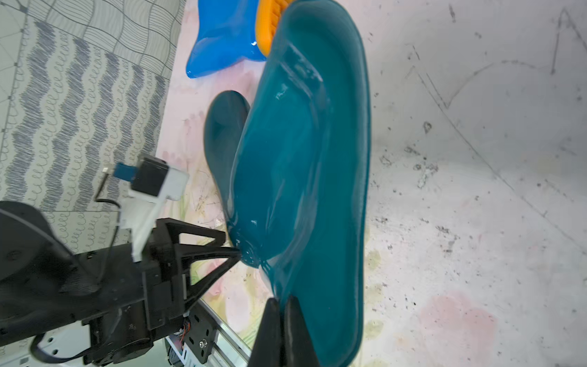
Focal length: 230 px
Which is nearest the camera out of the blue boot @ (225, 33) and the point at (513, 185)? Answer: the point at (513, 185)
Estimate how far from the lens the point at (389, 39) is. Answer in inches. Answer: 11.1 inches
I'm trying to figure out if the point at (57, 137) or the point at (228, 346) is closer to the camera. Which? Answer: the point at (228, 346)
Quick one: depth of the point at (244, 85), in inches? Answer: 16.5 inches
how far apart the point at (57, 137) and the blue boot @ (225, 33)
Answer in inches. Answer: 16.0 inches
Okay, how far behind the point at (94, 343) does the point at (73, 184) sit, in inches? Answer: 7.0 inches
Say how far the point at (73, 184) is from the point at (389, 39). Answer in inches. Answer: 26.2 inches
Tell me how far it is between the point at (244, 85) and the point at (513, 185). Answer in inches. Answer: 15.1 inches
